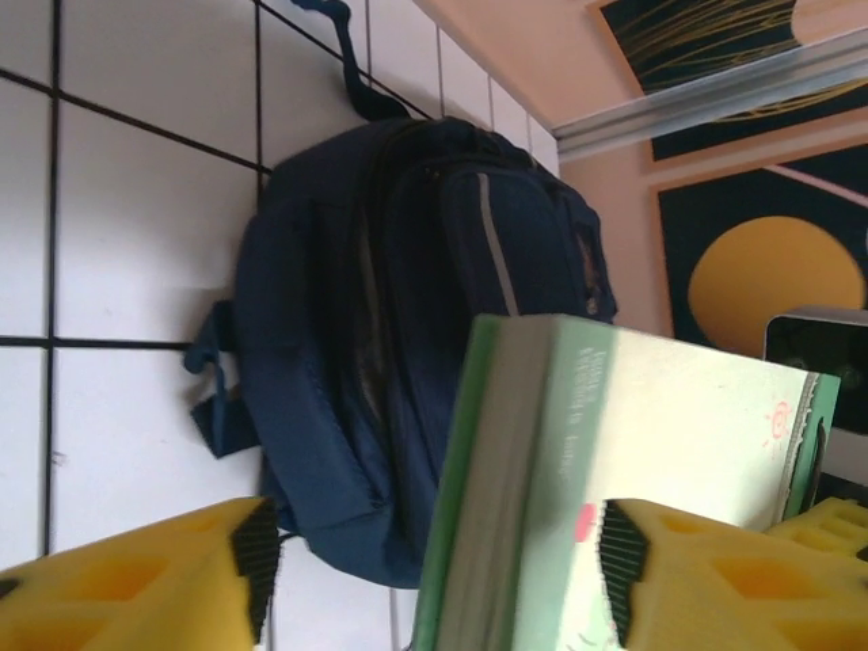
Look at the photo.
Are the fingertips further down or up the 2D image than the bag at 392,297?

In the 2D image, the fingertips appear further down.

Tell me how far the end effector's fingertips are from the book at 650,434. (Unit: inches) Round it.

Estimated at 2 inches.

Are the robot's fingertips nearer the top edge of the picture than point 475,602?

Yes.

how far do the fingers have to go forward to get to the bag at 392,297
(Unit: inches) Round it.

The bag at 392,297 is 7 inches ahead.

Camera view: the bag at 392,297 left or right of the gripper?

Left, that's it.

